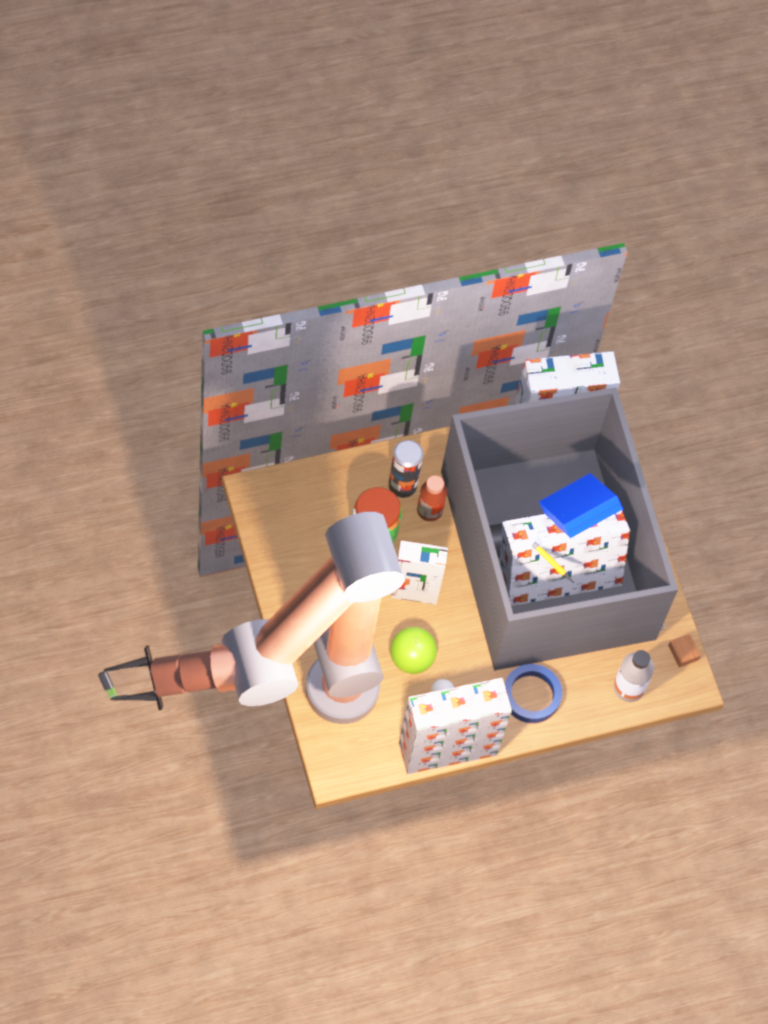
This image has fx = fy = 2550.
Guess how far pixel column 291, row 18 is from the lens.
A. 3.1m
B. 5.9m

B

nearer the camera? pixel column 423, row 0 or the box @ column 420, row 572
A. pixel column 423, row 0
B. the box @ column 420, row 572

B

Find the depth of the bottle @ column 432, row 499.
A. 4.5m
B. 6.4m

A

